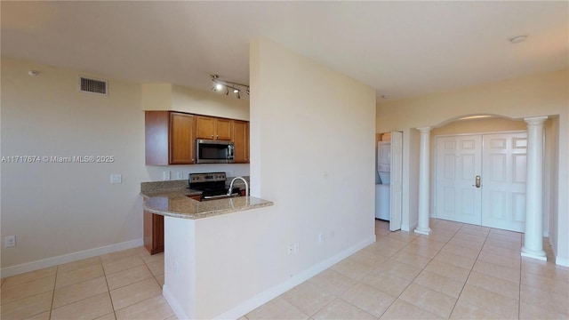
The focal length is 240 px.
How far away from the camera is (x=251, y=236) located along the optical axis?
2256mm

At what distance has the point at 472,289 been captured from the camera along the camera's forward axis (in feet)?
8.36

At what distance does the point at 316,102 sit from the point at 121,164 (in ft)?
9.94

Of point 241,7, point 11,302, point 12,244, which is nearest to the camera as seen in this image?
point 241,7

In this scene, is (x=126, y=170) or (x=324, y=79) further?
(x=126, y=170)

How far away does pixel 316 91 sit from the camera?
2.88 m

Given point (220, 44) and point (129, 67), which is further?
point (129, 67)

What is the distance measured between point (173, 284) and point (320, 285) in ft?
4.96

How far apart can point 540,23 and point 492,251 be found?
124 inches

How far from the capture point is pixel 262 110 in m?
2.29

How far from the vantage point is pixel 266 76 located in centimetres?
232

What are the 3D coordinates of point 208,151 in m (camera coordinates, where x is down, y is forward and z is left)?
(-0.15, 4.08, 1.31)

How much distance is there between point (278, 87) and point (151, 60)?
1.64 meters

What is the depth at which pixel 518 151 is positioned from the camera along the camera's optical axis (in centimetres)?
451

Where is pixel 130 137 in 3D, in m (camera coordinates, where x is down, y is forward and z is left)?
(-0.35, 3.65, 2.38)

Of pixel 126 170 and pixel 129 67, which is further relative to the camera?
pixel 126 170

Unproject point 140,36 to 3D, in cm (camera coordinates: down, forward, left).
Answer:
(-118, 225, 137)

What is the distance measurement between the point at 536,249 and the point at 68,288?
594 centimetres

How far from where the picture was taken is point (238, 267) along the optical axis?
2.16 meters

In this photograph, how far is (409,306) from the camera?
226cm

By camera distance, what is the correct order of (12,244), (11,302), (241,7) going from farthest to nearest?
1. (12,244)
2. (11,302)
3. (241,7)

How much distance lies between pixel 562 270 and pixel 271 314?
368 cm

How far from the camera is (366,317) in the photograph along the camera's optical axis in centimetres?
210
